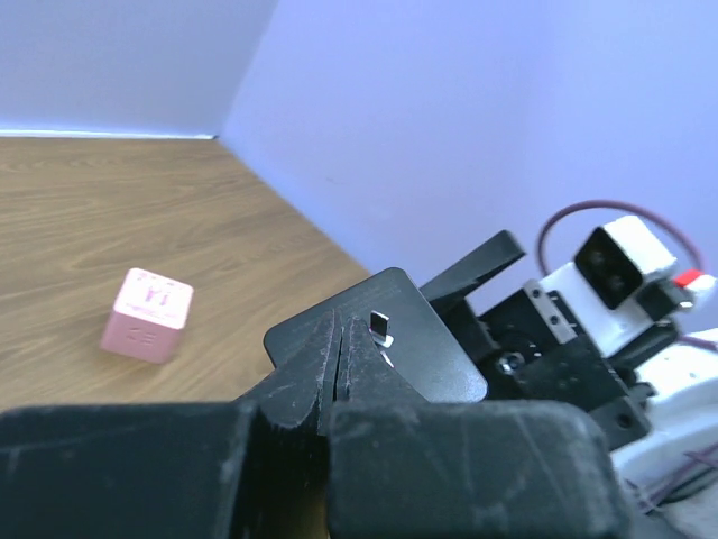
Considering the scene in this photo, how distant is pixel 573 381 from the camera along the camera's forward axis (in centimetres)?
25.2

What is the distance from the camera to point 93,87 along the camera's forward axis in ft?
2.053

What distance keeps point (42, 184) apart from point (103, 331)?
0.766ft

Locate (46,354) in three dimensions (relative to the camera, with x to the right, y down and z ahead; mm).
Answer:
(-272, 67, 374)

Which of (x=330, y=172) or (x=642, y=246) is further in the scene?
(x=330, y=172)

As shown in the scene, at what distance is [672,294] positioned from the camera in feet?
0.768

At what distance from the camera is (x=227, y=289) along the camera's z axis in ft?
1.851

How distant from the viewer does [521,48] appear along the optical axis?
65.2 cm

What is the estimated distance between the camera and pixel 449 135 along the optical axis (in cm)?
72.9

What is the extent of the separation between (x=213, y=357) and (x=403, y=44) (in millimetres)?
578

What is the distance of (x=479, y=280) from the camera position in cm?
27.9

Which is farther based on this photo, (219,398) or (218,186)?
(218,186)

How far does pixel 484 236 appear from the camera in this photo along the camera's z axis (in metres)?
0.749

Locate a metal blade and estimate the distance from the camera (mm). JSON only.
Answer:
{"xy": [381, 326], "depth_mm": 153}

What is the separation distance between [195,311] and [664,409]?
1.556 ft

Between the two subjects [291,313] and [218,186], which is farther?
[218,186]

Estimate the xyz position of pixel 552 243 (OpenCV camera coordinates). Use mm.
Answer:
(307, -53, 706)

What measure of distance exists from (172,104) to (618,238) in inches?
29.73
